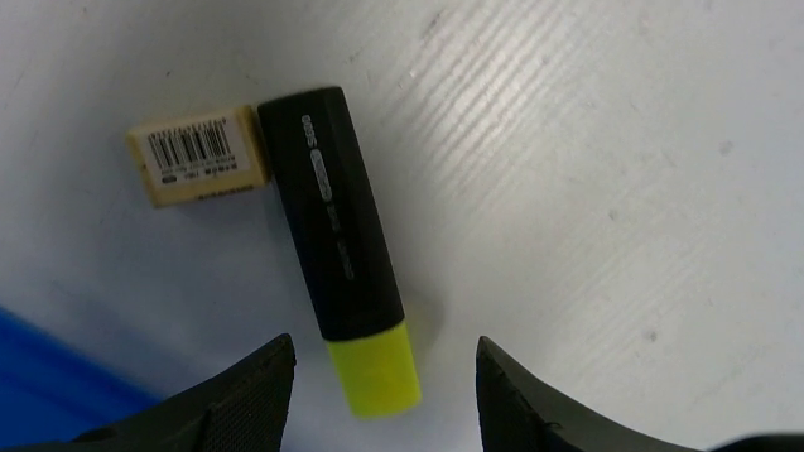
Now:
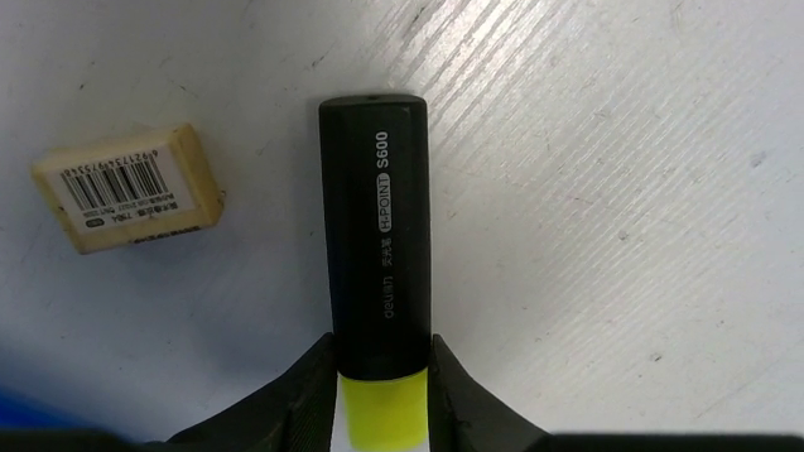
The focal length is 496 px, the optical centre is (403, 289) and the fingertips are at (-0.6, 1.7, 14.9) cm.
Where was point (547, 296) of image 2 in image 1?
[546, 270]
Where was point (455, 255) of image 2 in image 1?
[465, 229]
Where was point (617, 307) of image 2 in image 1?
[611, 283]
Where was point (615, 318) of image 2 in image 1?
[610, 295]
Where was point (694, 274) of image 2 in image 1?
[679, 254]
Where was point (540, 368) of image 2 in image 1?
[545, 343]
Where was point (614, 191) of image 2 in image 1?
[602, 173]
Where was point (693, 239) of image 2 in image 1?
[675, 219]
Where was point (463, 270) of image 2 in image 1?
[473, 244]
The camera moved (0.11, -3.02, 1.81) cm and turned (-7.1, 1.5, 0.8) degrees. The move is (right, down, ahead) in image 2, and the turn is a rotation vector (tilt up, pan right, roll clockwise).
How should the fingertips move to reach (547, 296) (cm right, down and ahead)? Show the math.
In image 1: (546, 270)
Lens distortion: small
Corrected for the turn = (546, 270) rotated by (7.1, -1.5, -0.8) degrees = (533, 206)
Shift in y = 206 − 296 = -90 px
Pixels from centre = 206 − 289 = -83 px
Depth = (focal length × move down − pixels from centre × move ahead) ÷ shift = (496 × (-3.02) − (-83) × 1.81) ÷ (-90) = (-1497.92 − (-150.23)) ÷ (-90) = -1347.69 ÷ (-90) = 15.0 cm
Right of the camera = (x − centre x) × depth ÷ focal length = (547 − 403) × 15.0 ÷ 496 = 4.4 cm
Down from the camera = (y − centre y) × depth ÷ focal length = (296 − 289) × 15.0 ÷ 496 = 0.2 cm
From the fingertips = (right, down, depth) − fingertips = (4.4, 0.2, 15.0) − (-0.6, 1.7, 14.9) = (5.0, -1.5, 0.1) cm
Between the fingers? maybe
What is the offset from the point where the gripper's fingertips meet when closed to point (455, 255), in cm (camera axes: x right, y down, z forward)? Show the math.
In image 1: (465, 229)
Lens distortion: small
Corrected for the turn = (465, 229) rotated by (7.1, -1.5, -0.8) degrees = (452, 165)
Shift in y = 165 − 255 = -90 px
Pixels from centre = 165 − 289 = -124 px
Depth = (focal length × move down − pixels from centre × move ahead) ÷ shift = (496 × (-3.02) − (-124) × 1.81) ÷ (-90) = (-1497.92 − (-224.44)) ÷ (-90) = -1273.48 ÷ (-90) = 14.1 cm
Right of the camera = (x − centre x) × depth ÷ focal length = (455 − 403) × 14.1 ÷ 496 = 1.5 cm
Down from the camera = (y − centre y) × depth ÷ focal length = (255 − 289) × 14.1 ÷ 496 = -1.0 cm
From the fingertips = (right, down, depth) − fingertips = (1.5, -1.0, 14.1) − (-0.6, 1.7, 14.9) = (2.1, -2.7, -0.8) cm
Between the fingers? no
